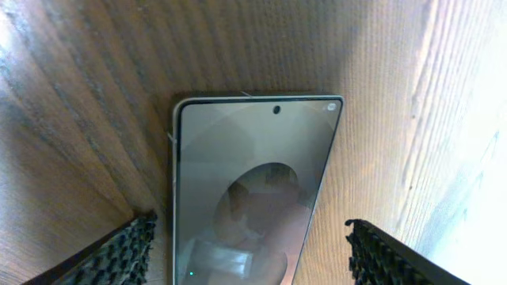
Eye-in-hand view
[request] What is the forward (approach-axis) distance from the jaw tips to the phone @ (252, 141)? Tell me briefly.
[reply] 2.9 centimeters.
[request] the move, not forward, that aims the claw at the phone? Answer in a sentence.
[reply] Correction is 0.0 centimeters left and 2.4 centimeters up.
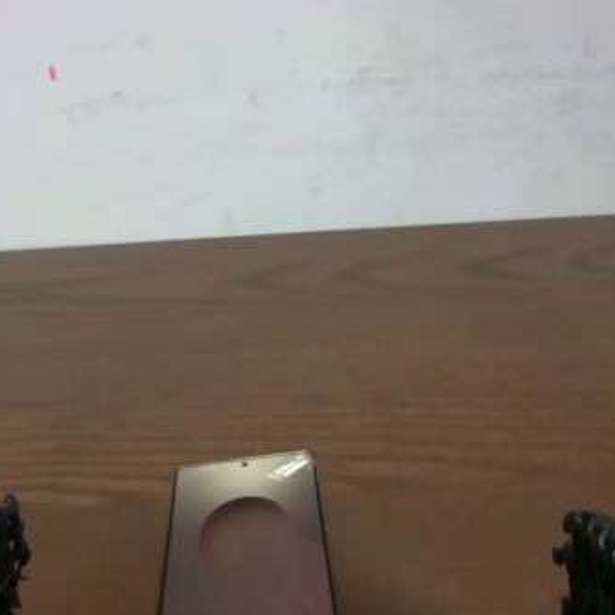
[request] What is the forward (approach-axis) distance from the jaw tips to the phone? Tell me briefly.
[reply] 11.3 centimeters.
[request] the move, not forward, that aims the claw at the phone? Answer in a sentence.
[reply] Correction is 2.5 centimeters left and 15.0 centimeters down.
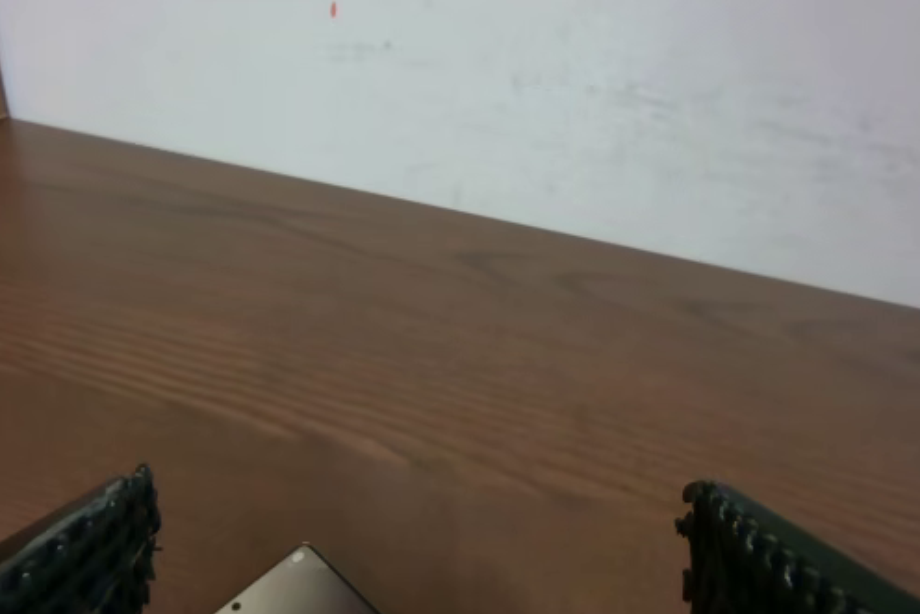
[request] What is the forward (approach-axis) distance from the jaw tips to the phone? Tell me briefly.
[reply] 9.4 centimeters.
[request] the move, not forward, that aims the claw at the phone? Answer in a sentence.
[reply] Correction is 5.3 centimeters left and 14.3 centimeters down.
